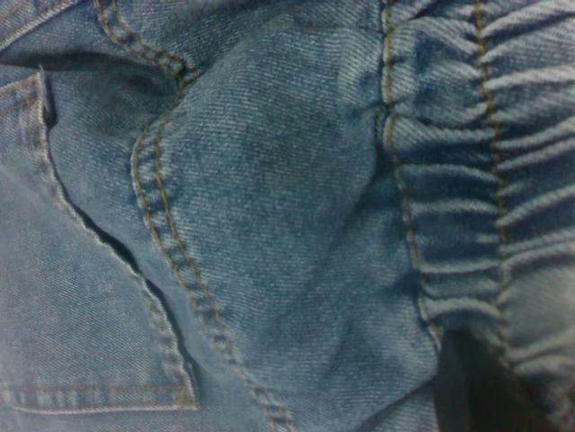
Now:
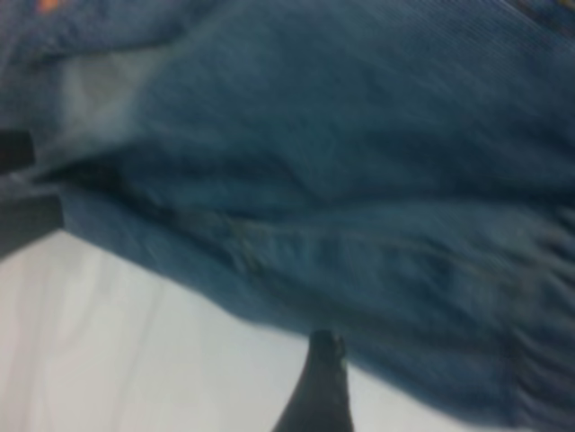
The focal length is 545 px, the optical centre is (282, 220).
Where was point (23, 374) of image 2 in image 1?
out of view
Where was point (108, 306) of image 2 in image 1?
out of view
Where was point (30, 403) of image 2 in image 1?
out of view
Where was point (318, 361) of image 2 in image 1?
on the gripper
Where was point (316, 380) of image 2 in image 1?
on the gripper
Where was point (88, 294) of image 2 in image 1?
out of view
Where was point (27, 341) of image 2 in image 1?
out of view
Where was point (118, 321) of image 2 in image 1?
out of view
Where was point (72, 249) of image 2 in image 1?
out of view
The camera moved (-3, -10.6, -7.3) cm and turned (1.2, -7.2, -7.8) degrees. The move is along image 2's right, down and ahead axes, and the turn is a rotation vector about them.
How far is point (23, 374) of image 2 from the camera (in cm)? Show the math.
In image 1: out of view, so can't triangulate
Depth by eye ~ 48.3 cm
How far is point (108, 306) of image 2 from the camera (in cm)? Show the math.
In image 1: out of view, so can't triangulate
Depth by eye ~ 39.8 cm
